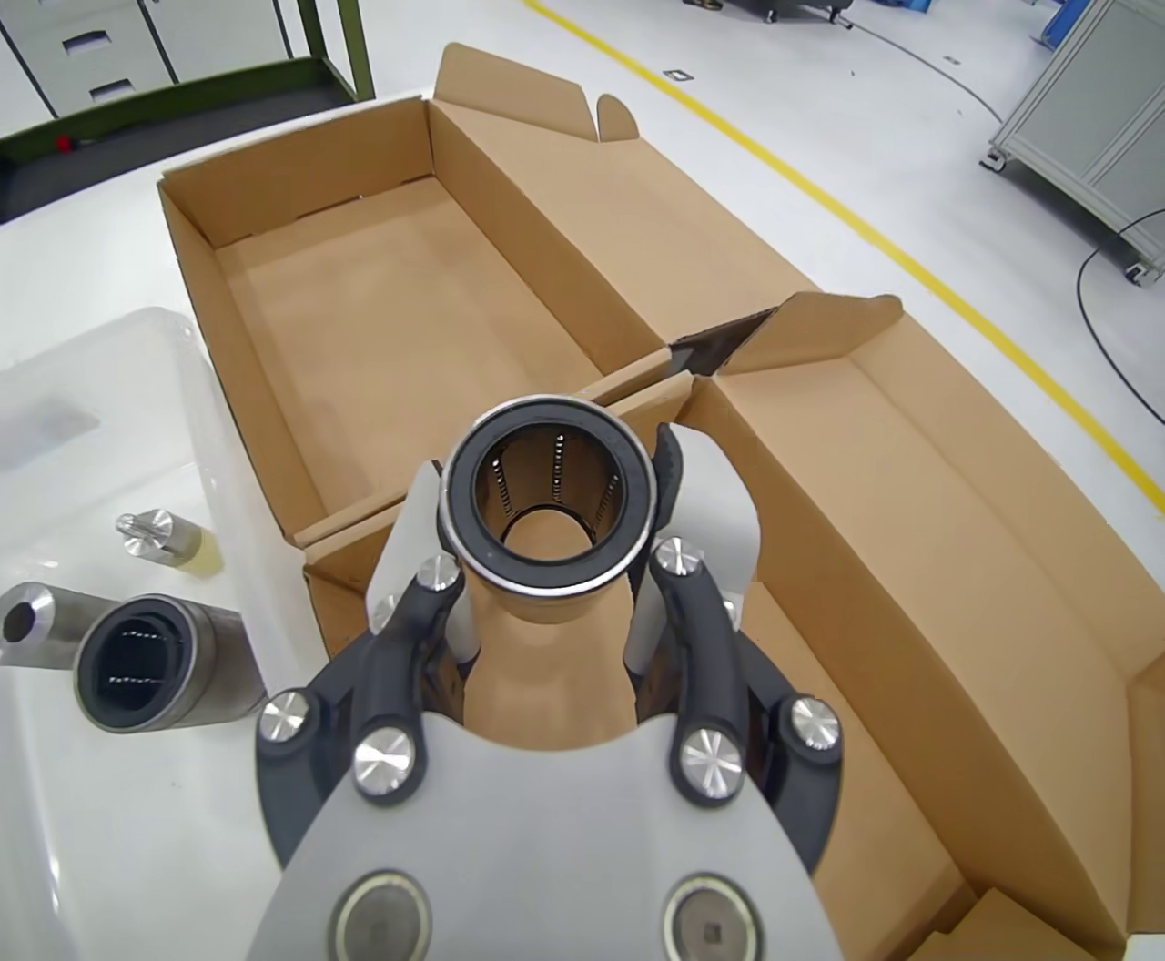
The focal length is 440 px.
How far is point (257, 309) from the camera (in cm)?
32.1
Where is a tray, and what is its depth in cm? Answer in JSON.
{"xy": [90, 381], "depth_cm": 20.0}
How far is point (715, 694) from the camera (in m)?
0.07
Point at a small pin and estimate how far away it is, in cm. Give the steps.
Location: (160, 537)
Endpoints: (150, 560), (165, 509)
Apparent size = √((165 - 150)² + (560 - 509)²) = 53 px
Actual size ≈ 2.6 cm
Depth = focal length · actual size / apparent size = 440 · 2.6 / 53 = 21.6 cm
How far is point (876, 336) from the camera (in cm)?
35.2
